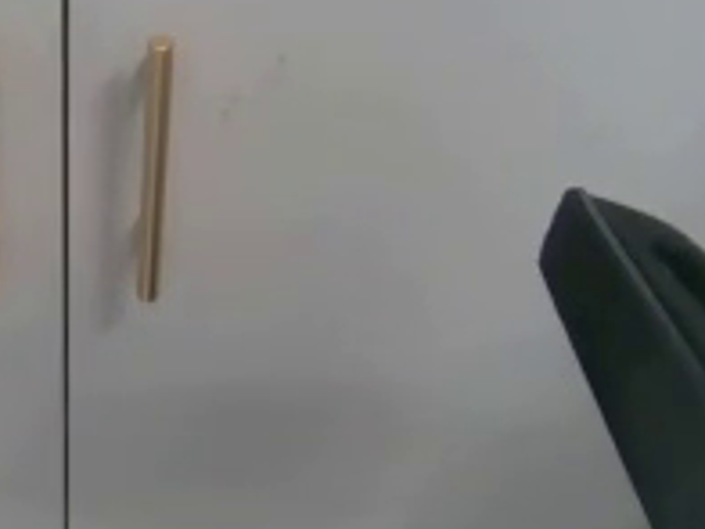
depth diff point column 267, row 487 - point column 116, row 350 = 11 centimeters
